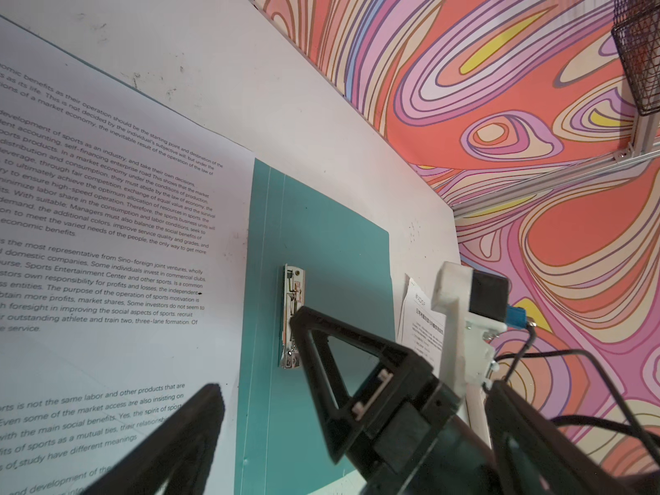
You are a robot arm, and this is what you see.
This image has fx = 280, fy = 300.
Question: Estimate the camera's range to the surface at [426, 297]. Use centimeters. Return JSON.
Answer: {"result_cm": 56.4}

Question: Of the surface at [107, 91] and the surface at [308, 238], which sits deeper in the scene? Return JSON.
Answer: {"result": "surface at [308, 238]"}

Question: does the surface at [378, 308] sit closer to the lens than the surface at [576, 202] does
Return JSON.
Answer: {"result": true}

Question: Could you estimate how far the surface at [550, 326] is from the camera, in centimeters? Return JSON.
Answer: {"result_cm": 66.3}

Question: Distance between the surface at [378, 308] and the surface at [107, 91] please
Use centimeters. Return JSON.
Answer: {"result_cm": 37.8}

Question: Under 30cm from the camera, the surface at [38, 248]? Return JSON.
Answer: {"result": true}

